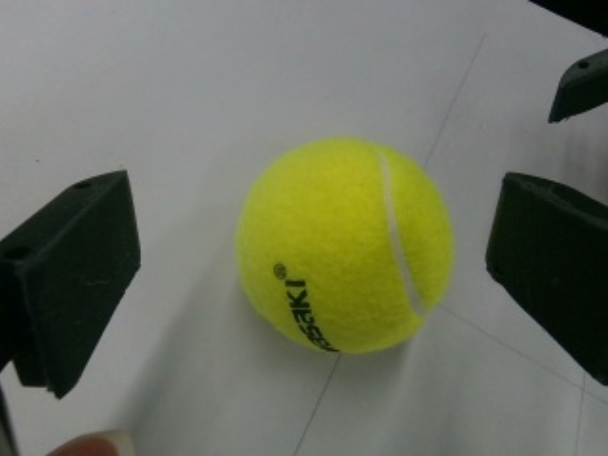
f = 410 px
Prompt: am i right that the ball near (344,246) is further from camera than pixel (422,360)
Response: nope

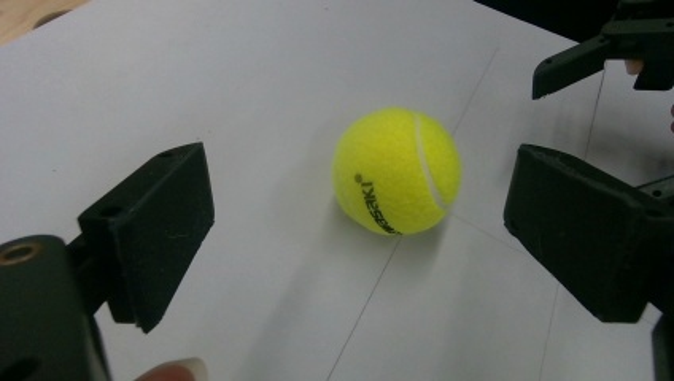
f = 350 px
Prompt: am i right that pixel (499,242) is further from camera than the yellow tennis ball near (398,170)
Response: yep

